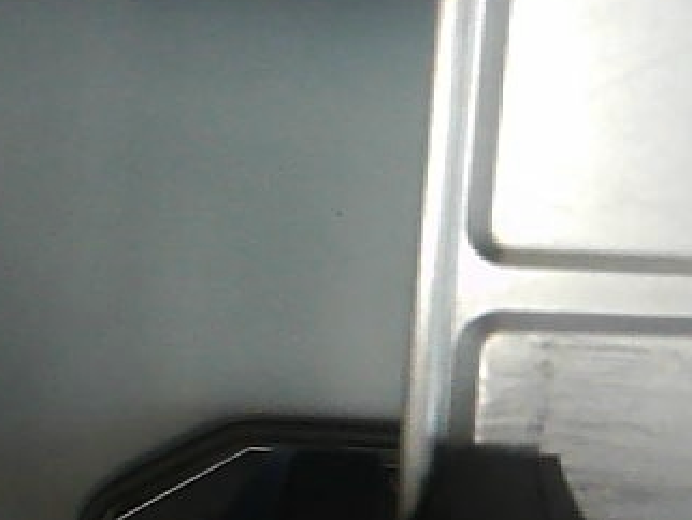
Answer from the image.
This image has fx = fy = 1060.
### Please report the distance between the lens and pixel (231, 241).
0.92 metres

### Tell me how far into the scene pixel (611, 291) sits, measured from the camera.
0.13 metres

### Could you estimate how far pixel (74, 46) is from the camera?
0.95 metres

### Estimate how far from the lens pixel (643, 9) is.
0.12 metres

